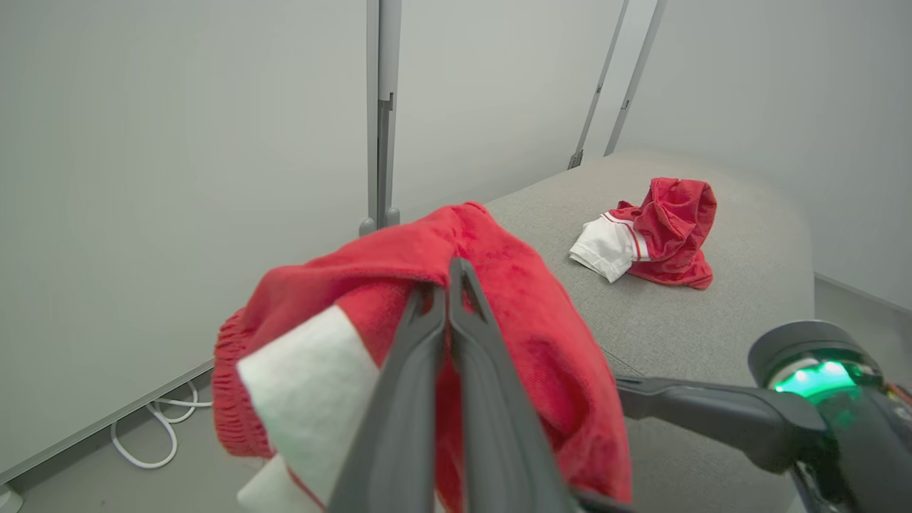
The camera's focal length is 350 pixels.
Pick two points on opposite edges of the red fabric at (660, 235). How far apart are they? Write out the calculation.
Actual size ≈ 14.2 cm
Edges: (658, 282), (664, 177)
Size in the image = √((664 - 658)² + (282 - 177)²) = 105 px
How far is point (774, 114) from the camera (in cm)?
107.4
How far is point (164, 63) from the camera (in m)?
0.399
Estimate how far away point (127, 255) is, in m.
0.453
